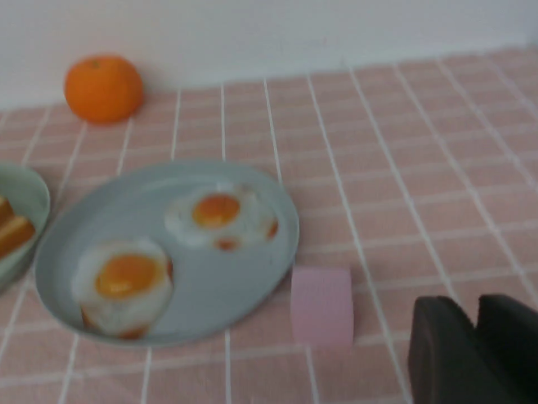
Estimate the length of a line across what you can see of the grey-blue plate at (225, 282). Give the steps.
Real span ≈ 18.4 cm
Edges: (39, 294), (296, 213)
Span in the image = √((296 - 39)² + (294 - 213)²) = 269 px
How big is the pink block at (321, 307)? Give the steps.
Real span ≈ 4.4 cm
Edges: (321, 268), (321, 344)
Span in the image = 344 - 268 = 76 px
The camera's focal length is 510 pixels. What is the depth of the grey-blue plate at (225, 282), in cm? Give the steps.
Depth = focal length · real span / span in the image = 510 · 18.4 / 269 = 34.9 cm
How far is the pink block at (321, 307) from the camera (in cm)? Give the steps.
Depth = focal length · real span / span in the image = 510 · 4.4 / 76 = 29.5 cm
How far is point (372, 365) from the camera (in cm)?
28.9
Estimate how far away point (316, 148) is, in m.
0.458
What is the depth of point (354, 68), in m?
0.569
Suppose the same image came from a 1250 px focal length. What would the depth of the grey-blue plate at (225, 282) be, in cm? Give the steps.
Depth = focal length · real span / span in the image = 1250 · 18.4 / 269 = 85.5 cm
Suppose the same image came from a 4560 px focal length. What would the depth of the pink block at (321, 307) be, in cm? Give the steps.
Depth = focal length · real span / span in the image = 4560 · 4.4 / 76 = 264.0 cm
